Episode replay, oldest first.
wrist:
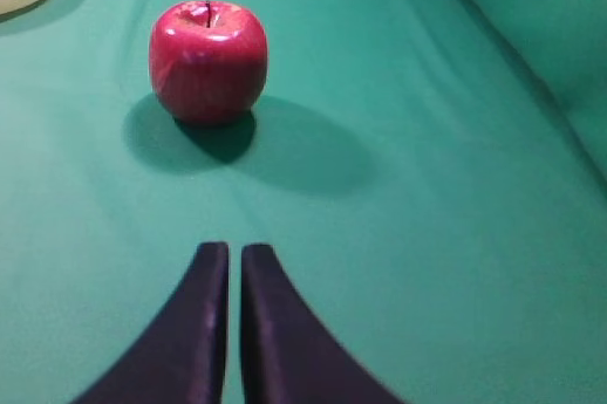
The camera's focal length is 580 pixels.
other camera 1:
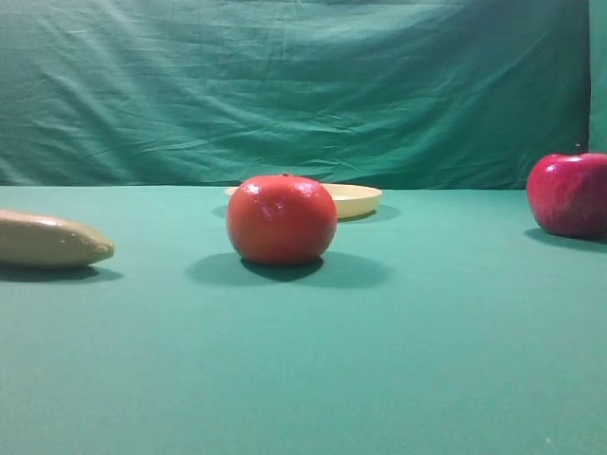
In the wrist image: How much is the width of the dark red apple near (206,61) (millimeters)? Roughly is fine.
The real width of the dark red apple near (206,61) is roughly 71 millimeters.
